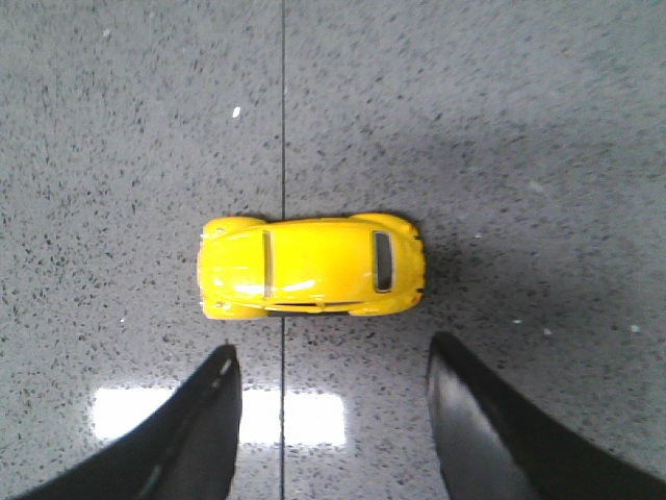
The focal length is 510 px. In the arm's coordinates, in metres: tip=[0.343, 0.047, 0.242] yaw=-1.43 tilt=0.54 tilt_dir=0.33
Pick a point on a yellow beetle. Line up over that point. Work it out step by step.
Yellow beetle: at (357, 265)
Spot straight below the gripper: (371, 349)
Error right in the image ≈ -0.003 m
Error up in the image ≈ 0.037 m
Image right, in the arm's axes = (cos(yaw), sin(yaw)) = (cos(-1.43), sin(-1.43)) = (0.140, -0.990)
Image up, in the arm's axes = (-sin(yaw), cos(yaw)) = (0.990, 0.140)
Move = error right * image right + error up * image up = -0.003 * (0.140, -0.990) + 0.037 * (0.990, 0.140) = (0.036, 0.008) m
Target = tip + move = (0.343, 0.047) + (0.036, 0.008) = (0.379, 0.055) m
Distance to move = sqrt(0.036^2 + 0.008^2) = 0.037 m
Lined up already (within 0.02 m)? 0.037 >= 0.02, so no
